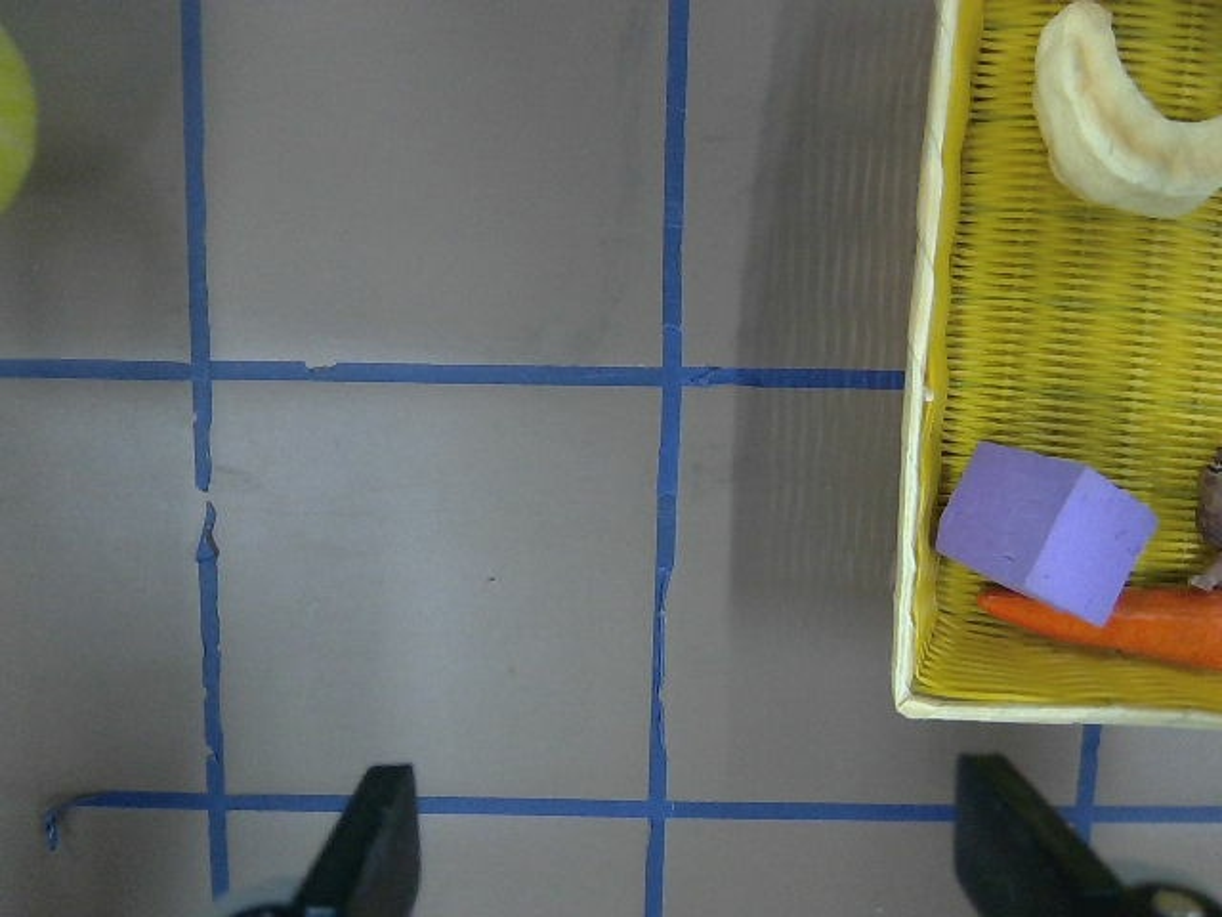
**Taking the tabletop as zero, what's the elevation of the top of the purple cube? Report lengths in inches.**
3.6

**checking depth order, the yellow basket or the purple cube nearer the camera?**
purple cube

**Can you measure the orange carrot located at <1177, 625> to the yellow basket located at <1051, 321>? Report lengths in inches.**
6.4

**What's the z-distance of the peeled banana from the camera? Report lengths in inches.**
15.7

